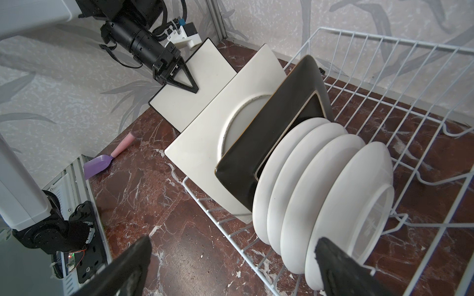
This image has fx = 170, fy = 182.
How do I reposition the tool tip sideways and up or down so it's aimed at the black plate at x=298, y=102 in cm? Answer in JSON. Count left and down as positive.
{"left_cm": -8.9, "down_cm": -4.2}
Tell me which way, left or right, the TCP should go for the outermost round plate at x=282, y=151. Answer in JSON.
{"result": "right"}
How far forward must the end effector still travel before its fingertips draw level with the outermost round plate at x=282, y=151 in cm? Answer in JSON.
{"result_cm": 11.5}
how far in front of the tool tip is the black plate at x=298, y=102, along the approach
I need it in cm. Answer in JSON.
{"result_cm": 15.3}
